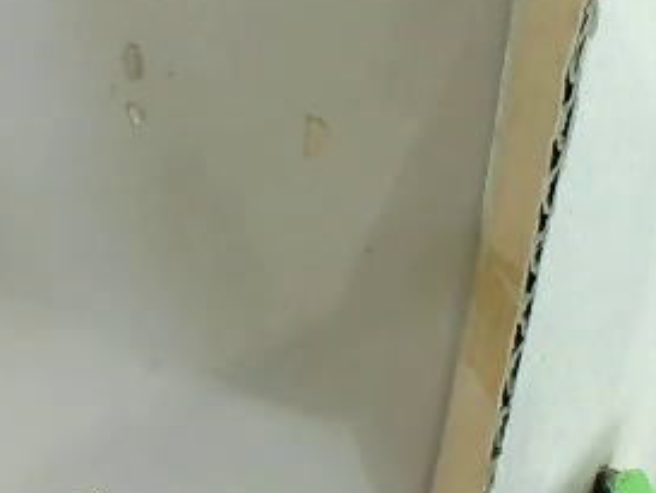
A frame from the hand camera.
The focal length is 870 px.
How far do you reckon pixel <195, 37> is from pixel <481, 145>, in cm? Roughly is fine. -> 10cm
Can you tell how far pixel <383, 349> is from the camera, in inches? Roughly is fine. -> 11in
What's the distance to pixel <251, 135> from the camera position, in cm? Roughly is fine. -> 25cm
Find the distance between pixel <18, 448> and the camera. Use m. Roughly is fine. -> 0.25m
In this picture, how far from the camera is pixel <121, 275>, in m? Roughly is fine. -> 0.25m
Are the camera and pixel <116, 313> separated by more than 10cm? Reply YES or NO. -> YES
